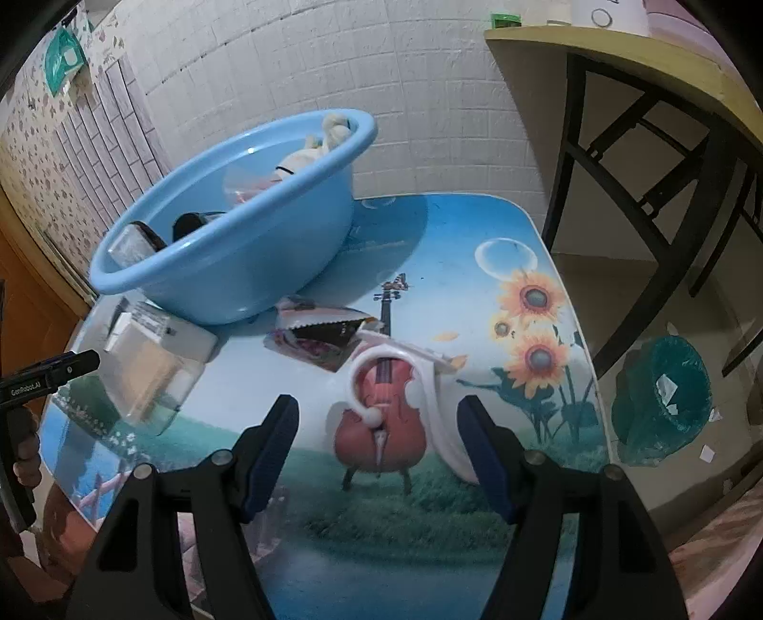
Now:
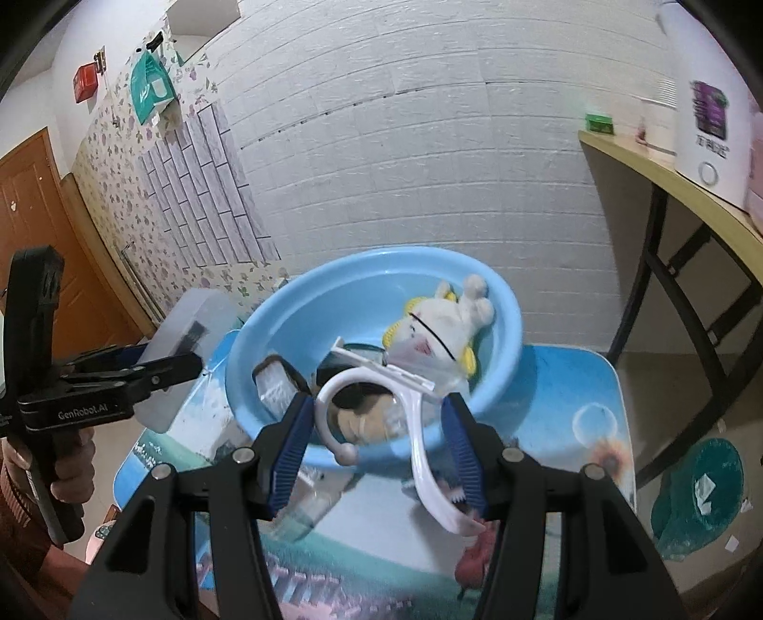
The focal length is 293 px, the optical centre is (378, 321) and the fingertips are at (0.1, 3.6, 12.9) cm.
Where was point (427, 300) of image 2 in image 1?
[293, 153]
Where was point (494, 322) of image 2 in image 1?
[348, 139]
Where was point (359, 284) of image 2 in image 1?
[232, 165]
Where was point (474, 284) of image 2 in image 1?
[331, 118]
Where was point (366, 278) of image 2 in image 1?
[237, 159]
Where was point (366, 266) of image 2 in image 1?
[236, 149]
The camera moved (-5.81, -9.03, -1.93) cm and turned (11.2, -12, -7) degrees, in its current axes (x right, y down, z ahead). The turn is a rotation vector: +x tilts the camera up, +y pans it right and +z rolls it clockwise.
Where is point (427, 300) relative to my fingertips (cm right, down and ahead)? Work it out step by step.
Same point in image 1: (293, 153)
Lens distortion: too large to triangulate
Depth ≈ 28.4 cm
Right of the camera = (x - centre x) * depth / focal length = (427 - 378) * 28.4 / 293 = 4.7 cm
Down from the camera = (y - centre y) * depth / focal length = (300 - 321) * 28.4 / 293 = -2.0 cm
Offset = (right, down, depth) - fingertips = (4.7, -2.0, 28.4) - (0.1, 3.6, 12.9) = (4.6, -5.6, 15.5) cm
Between the fingers? no
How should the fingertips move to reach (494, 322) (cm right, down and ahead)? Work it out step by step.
Same point in image 1: (348, 139)
Lens distortion: too large to triangulate
Depth ≈ 22.6 cm
Right of the camera ≈ 9.5 cm
Down from the camera ≈ 0.0 cm
Offset = (right, down, depth) - fingertips = (9.5, 0.0, 22.6) - (0.1, 3.6, 12.9) = (9.4, -3.6, 9.7) cm
Between the fingers? no
